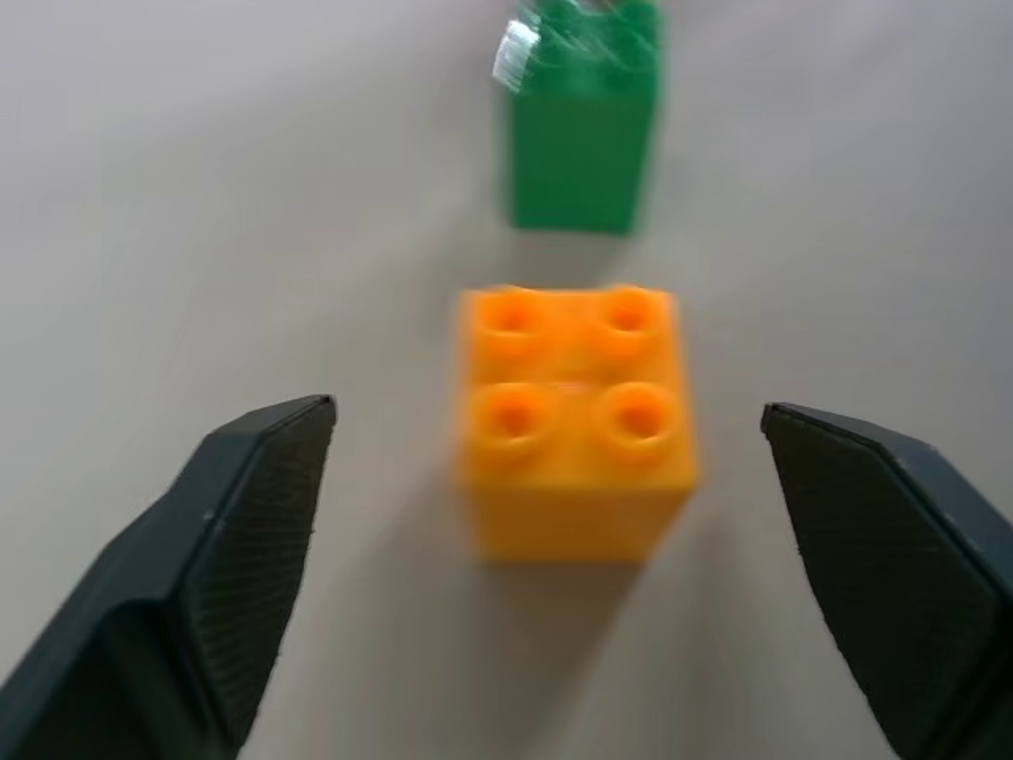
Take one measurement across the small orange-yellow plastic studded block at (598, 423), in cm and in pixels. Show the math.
Real size ≈ 3.3 cm
Opposite edges: (464, 423), (690, 423)
Size in pixels = 690 − 464 = 226 px
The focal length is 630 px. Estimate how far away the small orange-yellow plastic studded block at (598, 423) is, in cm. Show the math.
Depth = focal length × real size ÷ size in pixels = 630 × 3.3 ÷ 226 = 9.2 cm
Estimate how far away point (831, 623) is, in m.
0.078
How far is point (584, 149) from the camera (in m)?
0.140
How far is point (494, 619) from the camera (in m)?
0.106
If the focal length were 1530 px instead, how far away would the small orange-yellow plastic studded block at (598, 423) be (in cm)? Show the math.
Depth = focal length × real size ÷ size in pixels = 1530 × 3.3 ÷ 226 = 22.3 cm
